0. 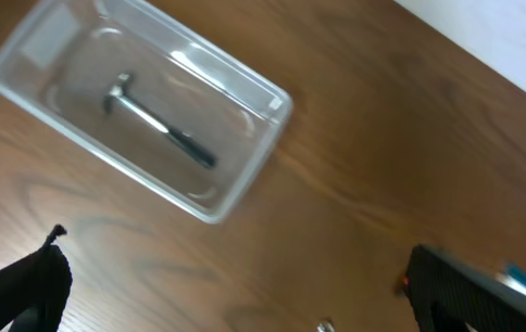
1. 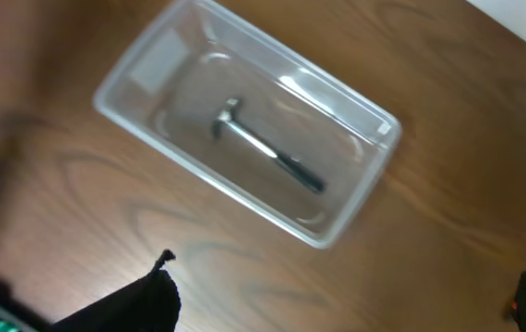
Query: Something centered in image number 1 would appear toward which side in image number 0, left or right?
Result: Left
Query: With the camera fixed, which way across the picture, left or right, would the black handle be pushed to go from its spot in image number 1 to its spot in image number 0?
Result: Left
